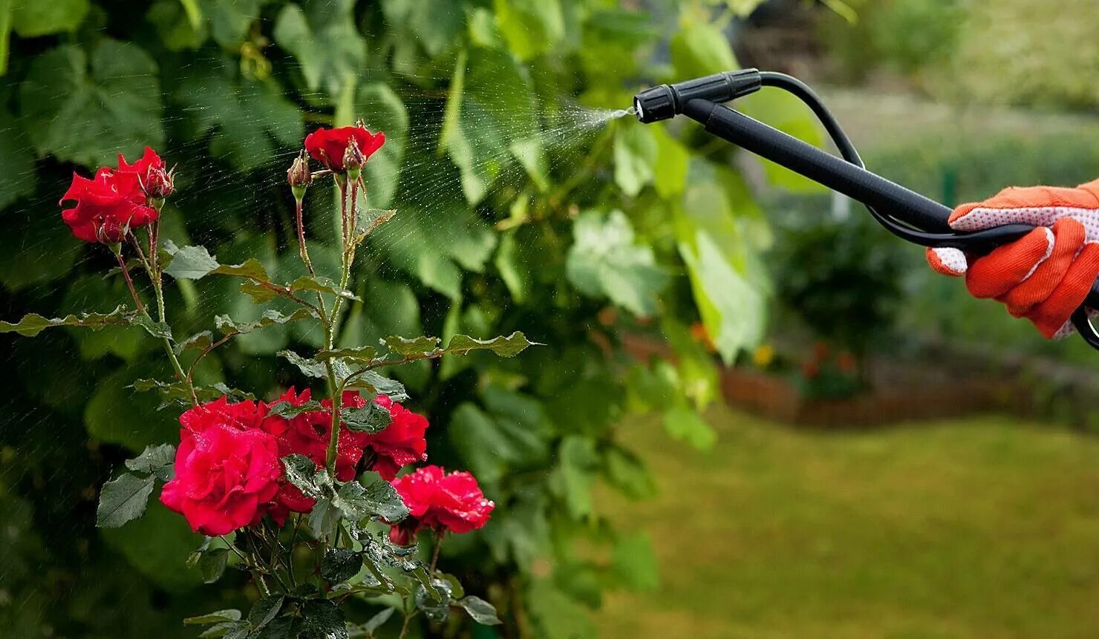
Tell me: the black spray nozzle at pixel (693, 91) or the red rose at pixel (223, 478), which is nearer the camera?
red rose
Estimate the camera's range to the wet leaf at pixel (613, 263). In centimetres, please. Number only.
171.9
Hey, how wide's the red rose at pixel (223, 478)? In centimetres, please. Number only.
7.4
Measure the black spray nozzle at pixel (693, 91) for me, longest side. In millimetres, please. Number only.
91
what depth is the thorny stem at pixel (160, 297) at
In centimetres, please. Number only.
112.8
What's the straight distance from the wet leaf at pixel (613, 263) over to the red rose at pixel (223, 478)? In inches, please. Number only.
27.9
